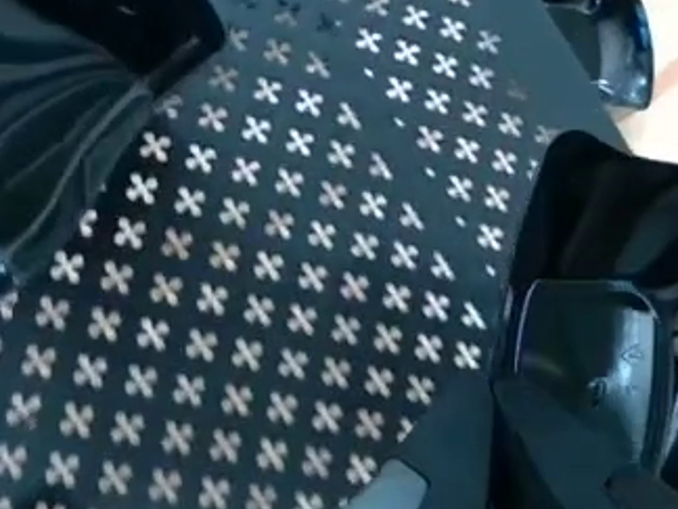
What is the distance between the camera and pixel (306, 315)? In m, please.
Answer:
I'd say 0.18 meters.
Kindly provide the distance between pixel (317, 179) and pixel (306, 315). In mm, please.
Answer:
It comes to 36 millimeters.
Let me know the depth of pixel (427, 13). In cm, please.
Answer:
Estimated at 20 centimeters.
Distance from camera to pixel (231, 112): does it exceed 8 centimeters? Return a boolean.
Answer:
True
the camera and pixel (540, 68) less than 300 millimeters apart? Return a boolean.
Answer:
True
